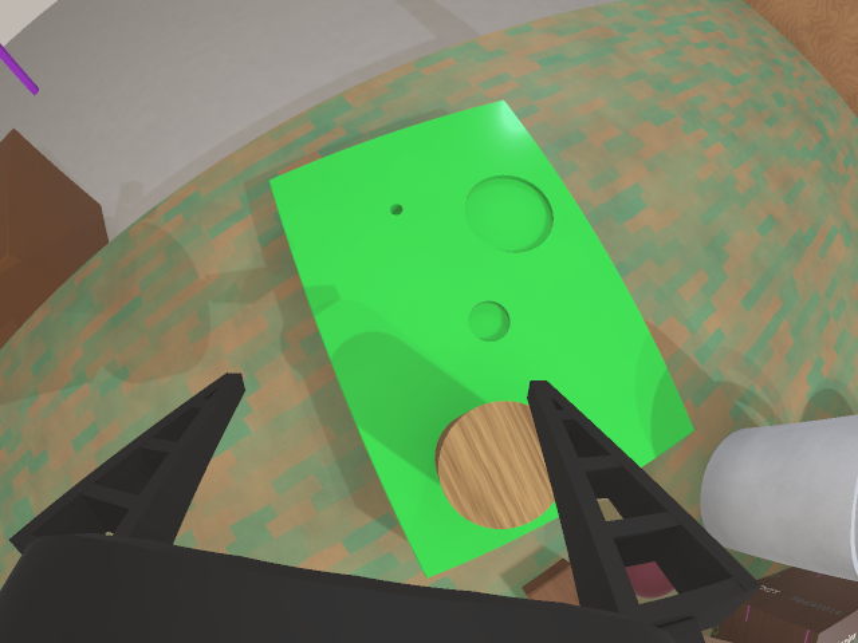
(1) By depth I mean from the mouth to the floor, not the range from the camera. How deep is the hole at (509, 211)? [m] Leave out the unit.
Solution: 0.003
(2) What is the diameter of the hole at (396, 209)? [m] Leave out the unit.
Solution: 0.006
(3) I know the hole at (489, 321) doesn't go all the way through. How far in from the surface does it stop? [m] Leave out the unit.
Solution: 0.003
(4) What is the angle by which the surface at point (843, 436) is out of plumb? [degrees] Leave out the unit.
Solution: 0
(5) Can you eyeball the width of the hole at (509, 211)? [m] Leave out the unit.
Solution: 0.045
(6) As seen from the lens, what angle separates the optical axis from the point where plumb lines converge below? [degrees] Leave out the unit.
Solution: 15
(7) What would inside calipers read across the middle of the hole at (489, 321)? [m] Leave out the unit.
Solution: 0.019
